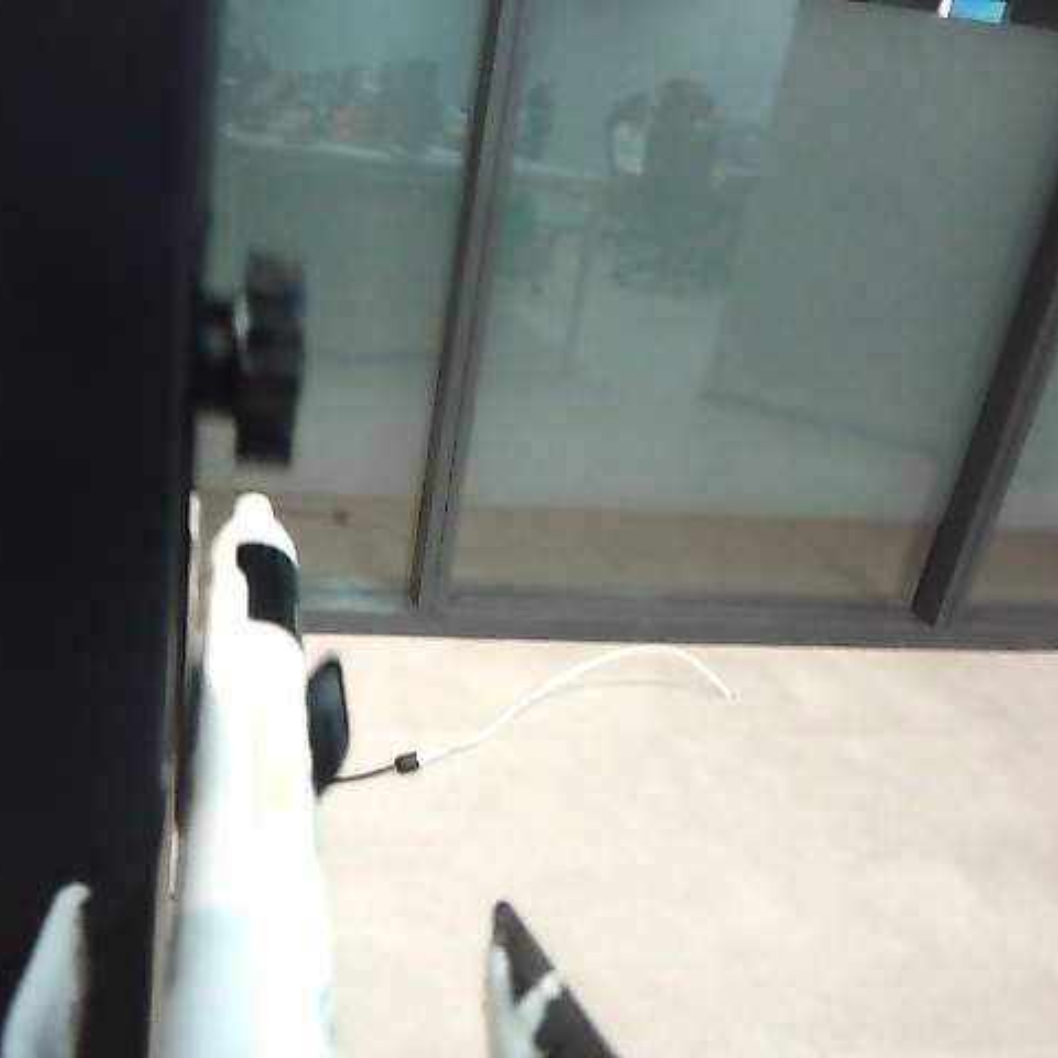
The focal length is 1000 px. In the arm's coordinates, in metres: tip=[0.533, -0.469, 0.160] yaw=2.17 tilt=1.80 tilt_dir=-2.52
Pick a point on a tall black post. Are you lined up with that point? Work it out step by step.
Tall black post: pixel (1, 505)
Where the gripper would land if it went straight down: (291, 915)
Error right in the picture: about -0.029 m
Error up in the picture: about 0.002 m
Picture right, in the arm's axes = (cos(yaw), sin(yaw)) = (cos(2.17), sin(2.17)) = (-0.564, 0.826)
Picture up, in the arm's axes = (-sin(yaw), cos(yaw)) = (-0.826, -0.564)
Move = error right * picture right + error up * picture up = -0.029 * (-0.564, 0.826) + 0.002 * (-0.826, -0.564) = (0.015, -0.025) m
Goal = tip + move = (0.533, -0.469) + (0.015, -0.025) = (0.548, -0.494) m
Distance to move = sqrt(0.015^2 + (-0.025)^2) = 0.029 m
Lined up (within 0.02 m)? 0.029 >= 0.02, so no
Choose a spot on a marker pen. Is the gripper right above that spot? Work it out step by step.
Marker pen: pixel (254, 838)
Where the gripper would land if it went straight down: (291, 915)
Error right in the picture: about -0.005 m
Error up in the picture: about 0.006 m
Picture right, in the arm's axes = (cos(yaw), sin(yaw)) = (cos(2.17), sin(2.17)) = (-0.564, 0.826)
Picture up, in the arm's axes = (-sin(yaw), cos(yaw)) = (-0.826, -0.564)
Move = error right * picture right + error up * picture up = -0.005 * (-0.564, 0.826) + 0.006 * (-0.826, -0.564) = (-0.002, -0.008) m
Goal = tip + move = (0.533, -0.469) + (-0.002, -0.008) = (0.531, -0.477) m
Distance to move = sqrt((-0.002)^2 + (-0.008)^2) = 0.008 m
Lined up (within 0.02 m)? 0.008 < 0.02, so yes
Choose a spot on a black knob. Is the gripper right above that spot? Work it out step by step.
Black knob: pixel (254, 380)
Where the gripper would land if it went straight down: (291, 915)
Error right in the picture: about -0.009 m
Error up in the picture: about 0.011 m
Picture right, in the arm's axes = (cos(yaw), sin(yaw)) = (cos(2.17), sin(2.17)) = (-0.564, 0.826)
Picture up, in the arm's axes = (-sin(yaw), cos(yaw)) = (-0.826, -0.564)
Move = error right * picture right + error up * picture up = -0.009 * (-0.564, 0.826) + 0.011 * (-0.826, -0.564) = (-0.004, -0.014) m
Goal = tip + move = (0.533, -0.469) + (-0.004, -0.014) = (0.529, -0.483) m
Distance to move = sqrt((-0.004)^2 + (-0.014)^2) = 0.015 m
Lined up (within 0.02 m)? 0.015 < 0.02, so yes
